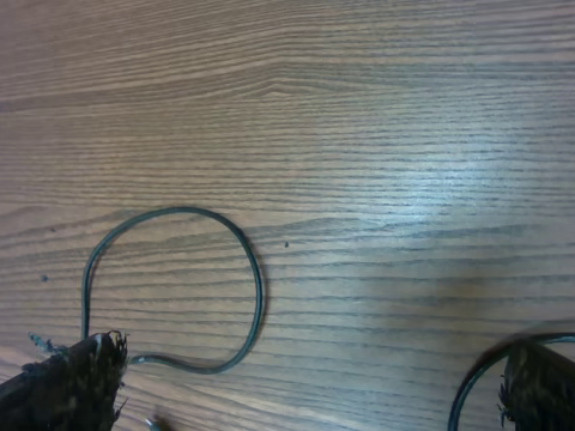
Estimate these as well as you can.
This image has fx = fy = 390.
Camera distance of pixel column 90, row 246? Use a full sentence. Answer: As far as I can tell, pixel column 90, row 246 is 0.315 m from the camera.
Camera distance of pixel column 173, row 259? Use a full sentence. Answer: As far as I can tell, pixel column 173, row 259 is 0.284 m from the camera.
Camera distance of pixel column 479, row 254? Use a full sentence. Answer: As far as I can tell, pixel column 479, row 254 is 0.206 m from the camera.
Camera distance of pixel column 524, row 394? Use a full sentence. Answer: As far as I can tell, pixel column 524, row 394 is 0.083 m from the camera.
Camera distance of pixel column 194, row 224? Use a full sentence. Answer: As far as I can tell, pixel column 194, row 224 is 0.279 m from the camera.
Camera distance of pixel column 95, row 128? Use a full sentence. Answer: As far as I can tell, pixel column 95, row 128 is 0.319 m from the camera.
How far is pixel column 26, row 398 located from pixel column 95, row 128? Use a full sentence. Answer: The distance of pixel column 26, row 398 from pixel column 95, row 128 is about 0.291 m.
